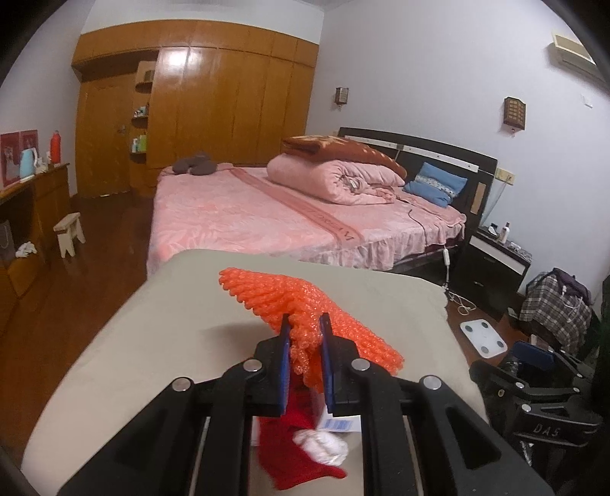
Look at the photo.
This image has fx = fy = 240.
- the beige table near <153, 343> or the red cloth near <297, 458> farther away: The beige table
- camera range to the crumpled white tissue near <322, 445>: 14.5 cm
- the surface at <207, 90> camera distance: 219.3 cm
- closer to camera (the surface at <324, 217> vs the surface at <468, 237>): The surface at <324, 217>
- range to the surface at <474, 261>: 127.1 cm
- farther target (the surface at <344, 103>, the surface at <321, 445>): The surface at <344, 103>
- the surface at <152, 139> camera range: 214.7 cm
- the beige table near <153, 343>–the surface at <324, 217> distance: 82.2 cm
